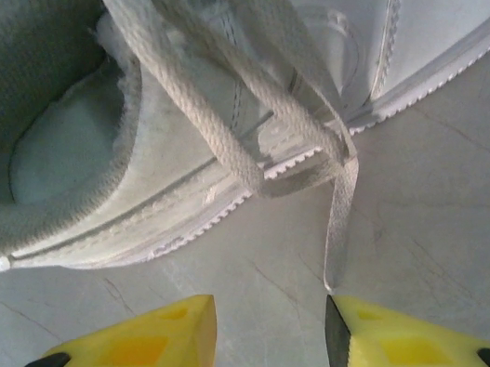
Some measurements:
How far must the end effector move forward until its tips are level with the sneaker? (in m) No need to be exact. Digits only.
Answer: 0.01
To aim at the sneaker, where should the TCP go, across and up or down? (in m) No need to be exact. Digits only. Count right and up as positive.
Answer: [-0.02, 0.05]
